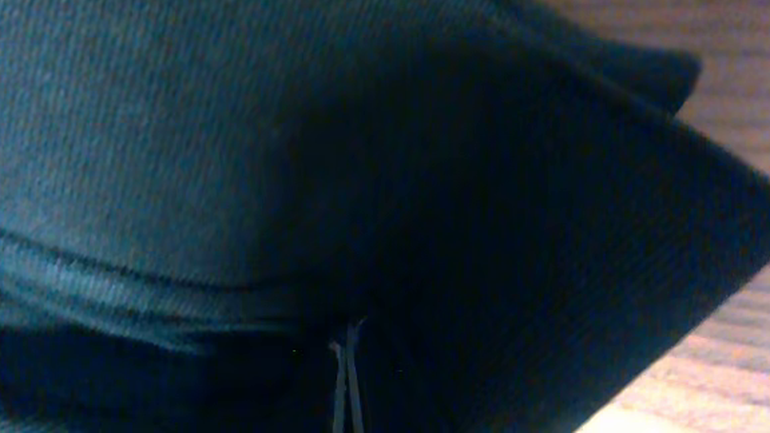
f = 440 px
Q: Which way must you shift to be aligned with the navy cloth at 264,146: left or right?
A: My answer: left.
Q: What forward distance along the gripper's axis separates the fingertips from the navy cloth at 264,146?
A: Estimated 1.7cm.
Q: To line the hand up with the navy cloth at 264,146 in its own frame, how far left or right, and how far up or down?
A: It's 1.7cm left and 4.1cm up.
